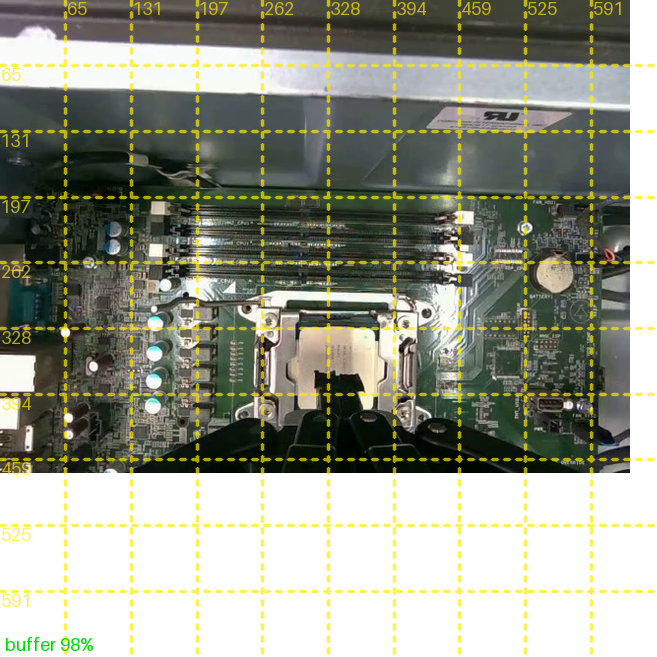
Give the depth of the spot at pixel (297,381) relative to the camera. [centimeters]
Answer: 19.9 centimetres
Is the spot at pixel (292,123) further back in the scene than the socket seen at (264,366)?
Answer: No
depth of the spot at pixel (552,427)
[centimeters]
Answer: 20.7 centimetres
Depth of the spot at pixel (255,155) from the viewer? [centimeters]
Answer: 15.7 centimetres
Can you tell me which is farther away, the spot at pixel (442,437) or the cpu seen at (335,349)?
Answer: The cpu seen at (335,349)
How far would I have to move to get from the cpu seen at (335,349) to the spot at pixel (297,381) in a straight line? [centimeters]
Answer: 2.6 centimetres
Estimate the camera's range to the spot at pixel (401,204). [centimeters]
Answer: 20.7 centimetres
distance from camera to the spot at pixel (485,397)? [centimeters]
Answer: 20.9 centimetres
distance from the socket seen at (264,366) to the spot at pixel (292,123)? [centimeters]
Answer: 13.3 centimetres
